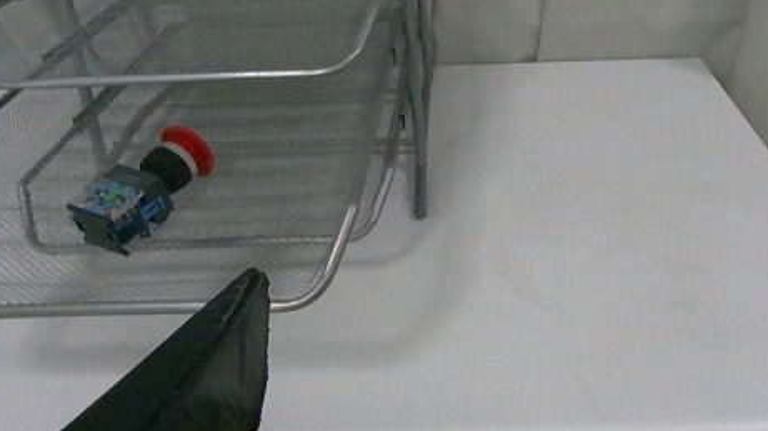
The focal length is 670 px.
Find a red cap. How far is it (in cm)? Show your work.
Pixel: (180, 135)
Opposite edges: (167, 126), (213, 167)
Span in the image = sqrt((213 - 167)**2 + (167 - 126)**2) = 62 px
True span ~ 3.7 cm
Distance from the camera = focal length * true span / span in the image = 670 * 3.7 / 62 = 40.0 cm
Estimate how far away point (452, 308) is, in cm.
44.9
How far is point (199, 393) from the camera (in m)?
0.077
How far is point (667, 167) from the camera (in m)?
0.583
